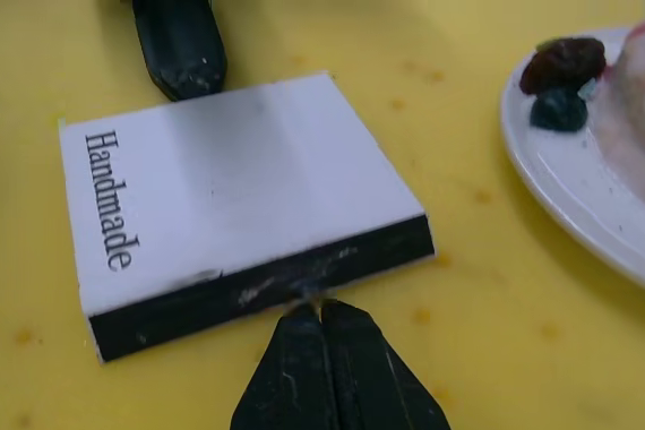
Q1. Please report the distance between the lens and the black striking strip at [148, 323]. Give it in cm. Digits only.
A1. 9.7

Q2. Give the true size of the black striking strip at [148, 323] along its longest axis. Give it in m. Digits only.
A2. 0.082

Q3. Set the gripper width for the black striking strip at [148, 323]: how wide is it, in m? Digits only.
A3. 0.010

